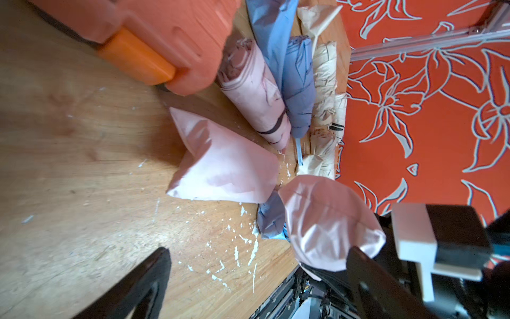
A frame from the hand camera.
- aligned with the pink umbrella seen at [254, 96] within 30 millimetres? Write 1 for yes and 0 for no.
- 0
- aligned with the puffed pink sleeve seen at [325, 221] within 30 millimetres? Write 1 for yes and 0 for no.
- 0
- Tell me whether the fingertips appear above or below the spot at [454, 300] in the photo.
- In the photo, the fingertips are above the spot at [454, 300].
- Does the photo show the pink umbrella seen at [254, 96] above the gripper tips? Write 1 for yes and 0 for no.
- 1.
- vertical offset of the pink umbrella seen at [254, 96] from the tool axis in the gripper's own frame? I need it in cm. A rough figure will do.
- The gripper should go 5 centimetres up.
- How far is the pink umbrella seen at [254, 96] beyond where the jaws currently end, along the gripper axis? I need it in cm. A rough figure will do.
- Around 14 centimetres forward.
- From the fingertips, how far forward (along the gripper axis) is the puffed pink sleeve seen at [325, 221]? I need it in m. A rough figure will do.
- 0.03 metres ahead.
